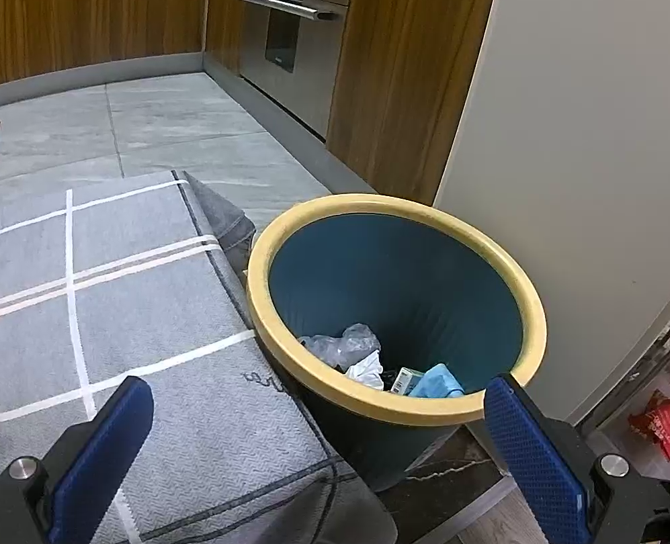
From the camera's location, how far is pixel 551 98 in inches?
13.02

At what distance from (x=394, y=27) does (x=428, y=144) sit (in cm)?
22.0

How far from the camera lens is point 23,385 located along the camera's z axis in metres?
0.231

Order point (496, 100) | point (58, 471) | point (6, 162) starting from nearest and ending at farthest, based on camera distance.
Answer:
point (58, 471) → point (496, 100) → point (6, 162)

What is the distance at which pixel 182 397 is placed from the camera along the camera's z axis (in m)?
0.258

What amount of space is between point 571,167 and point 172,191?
0.424m

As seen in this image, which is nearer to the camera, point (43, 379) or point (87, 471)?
point (87, 471)

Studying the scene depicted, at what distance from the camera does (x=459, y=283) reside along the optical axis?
0.437 metres

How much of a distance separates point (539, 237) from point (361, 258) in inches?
7.68

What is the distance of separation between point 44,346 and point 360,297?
34.7 centimetres

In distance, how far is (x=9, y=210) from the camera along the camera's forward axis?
0.373 m

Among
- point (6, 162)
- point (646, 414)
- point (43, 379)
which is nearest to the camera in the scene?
point (43, 379)

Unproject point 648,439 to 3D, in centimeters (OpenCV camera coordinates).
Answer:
(48.8, 25.8, 46.2)

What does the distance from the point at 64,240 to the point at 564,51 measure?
20.61 inches

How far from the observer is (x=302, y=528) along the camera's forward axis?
0.800ft

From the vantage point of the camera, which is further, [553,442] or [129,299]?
[129,299]

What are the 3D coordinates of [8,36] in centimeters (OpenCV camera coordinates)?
(-126.7, -92.5, 102.9)

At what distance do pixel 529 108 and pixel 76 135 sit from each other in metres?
1.227

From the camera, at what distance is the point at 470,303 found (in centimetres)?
42.9

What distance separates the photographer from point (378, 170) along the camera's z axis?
2.531ft

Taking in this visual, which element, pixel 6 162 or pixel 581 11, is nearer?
pixel 581 11

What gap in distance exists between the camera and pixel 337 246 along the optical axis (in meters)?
0.437

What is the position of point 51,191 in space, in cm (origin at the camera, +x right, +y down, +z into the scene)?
(-67.5, -19.4, 80.5)
